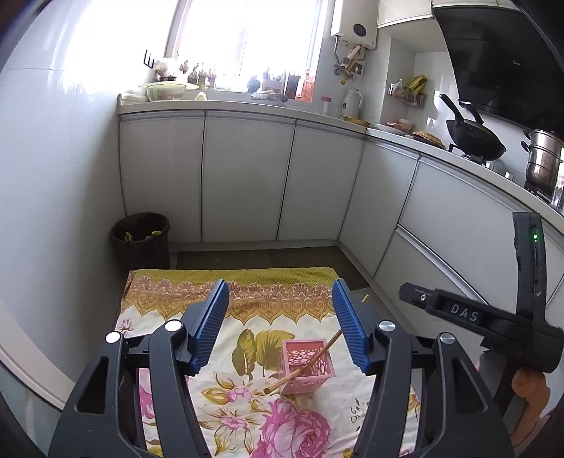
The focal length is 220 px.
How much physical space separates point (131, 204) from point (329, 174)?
1.009m

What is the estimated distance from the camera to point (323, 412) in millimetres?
290

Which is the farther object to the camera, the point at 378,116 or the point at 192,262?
the point at 378,116

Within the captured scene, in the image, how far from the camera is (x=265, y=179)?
39.61 inches

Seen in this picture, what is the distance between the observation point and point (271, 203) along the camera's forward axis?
1082mm

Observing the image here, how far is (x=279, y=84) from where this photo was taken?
48.34 inches

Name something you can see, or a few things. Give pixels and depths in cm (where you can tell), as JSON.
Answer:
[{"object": "wok", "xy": [472, 140]}, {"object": "black bin", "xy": [140, 240]}, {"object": "floral cloth", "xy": [246, 404], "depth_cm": 28.8}, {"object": "pink lattice holder", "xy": [303, 385], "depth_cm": 29.4}, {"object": "steel pot", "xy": [543, 162]}]

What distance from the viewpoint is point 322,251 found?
4.371ft

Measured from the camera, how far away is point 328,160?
1044mm

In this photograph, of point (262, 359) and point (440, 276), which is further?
point (440, 276)

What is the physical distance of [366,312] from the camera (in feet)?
0.321

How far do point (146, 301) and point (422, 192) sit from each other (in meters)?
0.985

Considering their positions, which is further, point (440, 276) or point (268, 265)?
point (268, 265)

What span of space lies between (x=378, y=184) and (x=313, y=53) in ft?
3.763

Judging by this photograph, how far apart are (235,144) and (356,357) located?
0.934 m

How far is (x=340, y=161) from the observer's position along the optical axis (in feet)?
3.497

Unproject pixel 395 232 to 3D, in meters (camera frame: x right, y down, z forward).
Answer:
(0.508, 0.008, 0.886)

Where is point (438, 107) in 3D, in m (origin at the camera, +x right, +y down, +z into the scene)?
(1.044, -0.820, 0.997)
